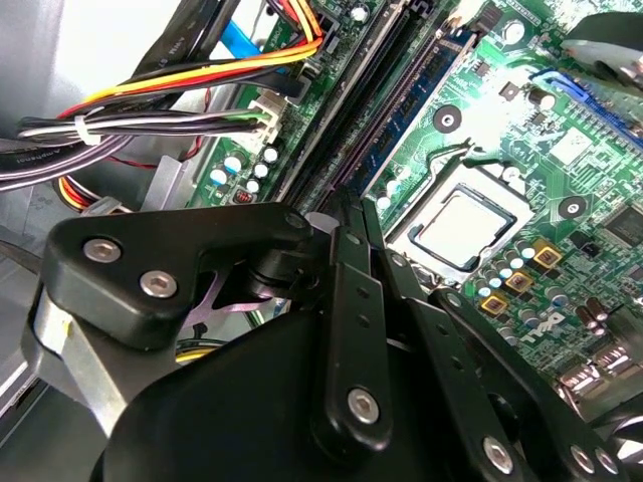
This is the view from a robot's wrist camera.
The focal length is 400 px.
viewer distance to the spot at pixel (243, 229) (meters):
0.104
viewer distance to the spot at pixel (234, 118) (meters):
0.143
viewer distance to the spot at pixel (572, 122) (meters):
0.165
